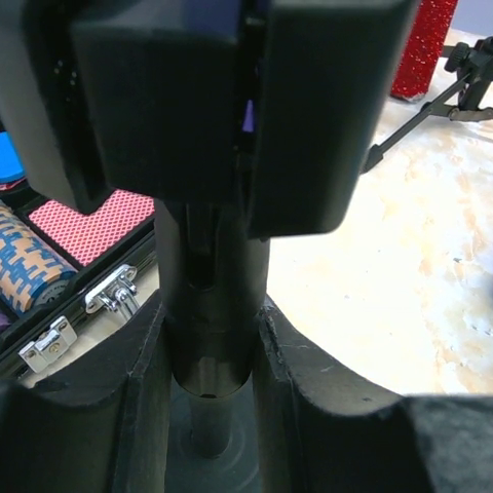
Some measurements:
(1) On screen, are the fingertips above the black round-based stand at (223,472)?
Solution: Yes.
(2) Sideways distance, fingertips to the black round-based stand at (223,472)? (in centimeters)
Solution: 0.6 centimeters to the right.
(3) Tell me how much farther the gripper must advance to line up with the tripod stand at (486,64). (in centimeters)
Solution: Approximately 22.7 centimeters.
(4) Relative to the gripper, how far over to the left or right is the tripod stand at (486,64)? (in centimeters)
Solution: 20.1 centimeters to the right.
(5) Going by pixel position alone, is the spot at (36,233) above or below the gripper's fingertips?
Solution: Above.
